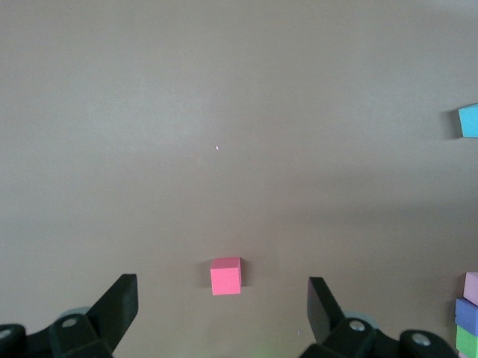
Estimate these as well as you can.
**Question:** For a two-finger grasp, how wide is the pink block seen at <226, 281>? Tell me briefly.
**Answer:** 64 mm or so.

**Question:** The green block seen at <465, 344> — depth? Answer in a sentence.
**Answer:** It's roughly 664 mm from the lens.

